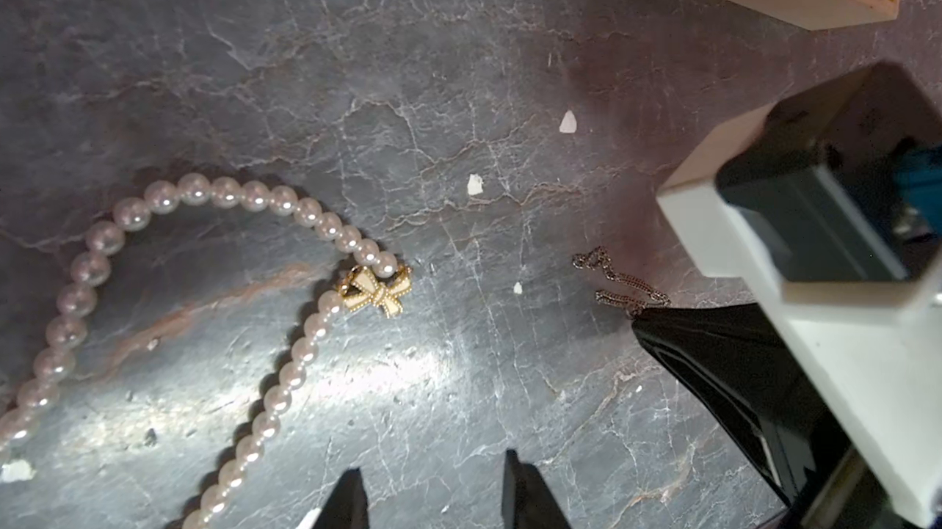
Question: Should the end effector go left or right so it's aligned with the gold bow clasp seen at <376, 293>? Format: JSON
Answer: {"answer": "left"}

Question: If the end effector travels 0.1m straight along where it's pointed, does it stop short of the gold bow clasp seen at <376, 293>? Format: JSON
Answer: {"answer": false}

